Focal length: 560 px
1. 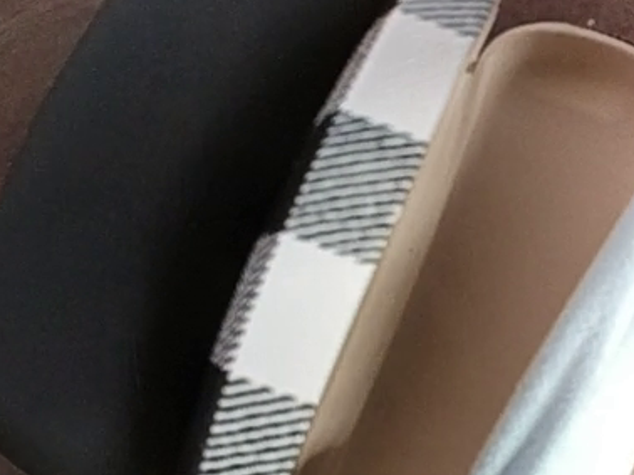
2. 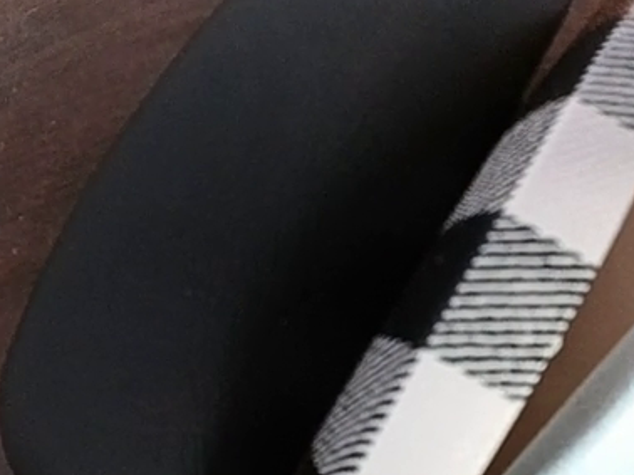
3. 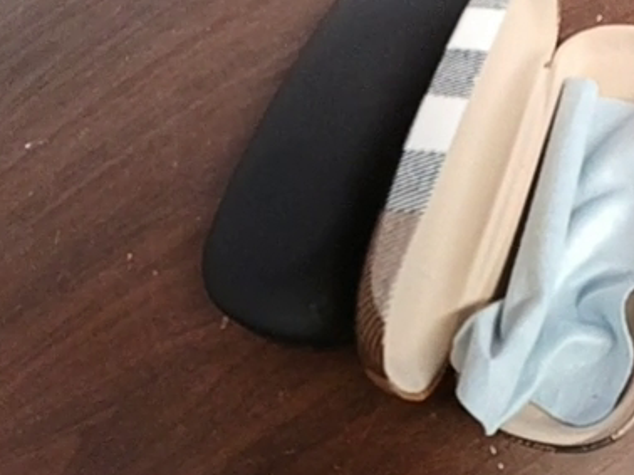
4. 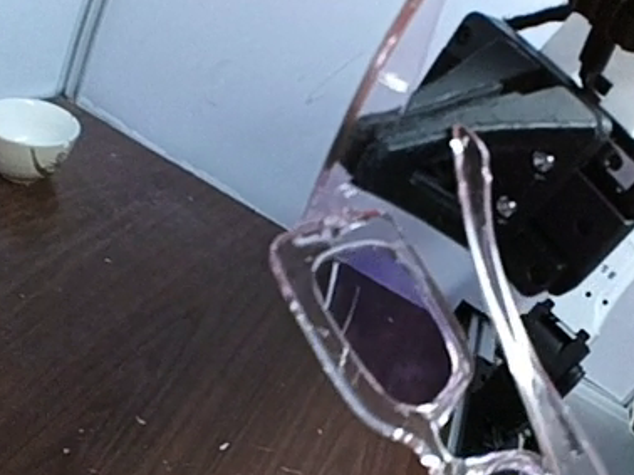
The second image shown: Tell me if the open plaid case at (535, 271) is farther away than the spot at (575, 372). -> No
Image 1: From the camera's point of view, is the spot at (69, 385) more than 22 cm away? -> No
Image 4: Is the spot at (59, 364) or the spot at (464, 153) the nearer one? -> The spot at (464, 153)
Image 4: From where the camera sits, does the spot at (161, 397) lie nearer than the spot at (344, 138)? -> No
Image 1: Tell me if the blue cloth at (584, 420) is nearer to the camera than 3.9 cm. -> No
